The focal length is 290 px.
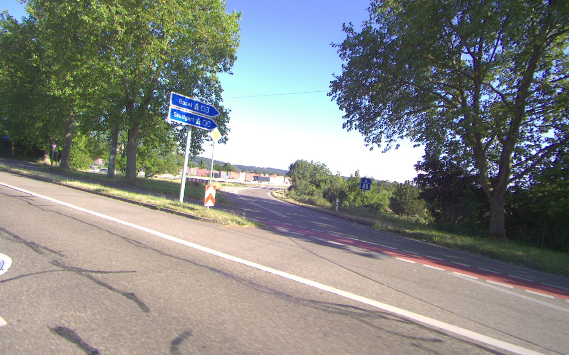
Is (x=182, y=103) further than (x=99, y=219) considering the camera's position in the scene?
Yes

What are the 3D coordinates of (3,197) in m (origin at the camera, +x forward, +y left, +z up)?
(9.31, 8.99, -0.37)

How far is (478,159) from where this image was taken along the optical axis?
16.6 meters

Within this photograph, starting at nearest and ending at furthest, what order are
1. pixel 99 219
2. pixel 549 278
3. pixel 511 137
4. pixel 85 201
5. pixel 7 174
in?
pixel 99 219
pixel 549 278
pixel 85 201
pixel 511 137
pixel 7 174

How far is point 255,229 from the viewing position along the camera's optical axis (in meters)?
9.62

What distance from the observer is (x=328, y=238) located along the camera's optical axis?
10.1 m

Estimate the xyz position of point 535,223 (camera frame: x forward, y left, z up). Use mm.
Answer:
(16052, -13709, -1991)

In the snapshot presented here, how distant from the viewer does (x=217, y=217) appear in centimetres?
1014

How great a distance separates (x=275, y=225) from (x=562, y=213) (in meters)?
14.8

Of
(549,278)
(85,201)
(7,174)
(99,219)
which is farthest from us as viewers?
(7,174)

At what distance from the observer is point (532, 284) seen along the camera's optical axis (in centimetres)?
725

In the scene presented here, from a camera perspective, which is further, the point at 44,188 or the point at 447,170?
the point at 447,170

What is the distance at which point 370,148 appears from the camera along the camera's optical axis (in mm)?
20855

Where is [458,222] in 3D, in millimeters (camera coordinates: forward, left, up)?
(18559, -10951, -2232)

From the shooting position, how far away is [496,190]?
15.4m

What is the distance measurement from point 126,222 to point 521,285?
1004 centimetres

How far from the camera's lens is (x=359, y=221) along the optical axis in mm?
18582

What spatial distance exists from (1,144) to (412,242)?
6630 cm

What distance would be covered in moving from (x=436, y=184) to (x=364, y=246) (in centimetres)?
1372

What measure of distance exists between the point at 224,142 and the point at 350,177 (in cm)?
1599

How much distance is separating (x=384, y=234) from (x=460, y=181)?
701cm

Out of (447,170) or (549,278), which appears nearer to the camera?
(549,278)

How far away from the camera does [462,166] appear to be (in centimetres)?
1739
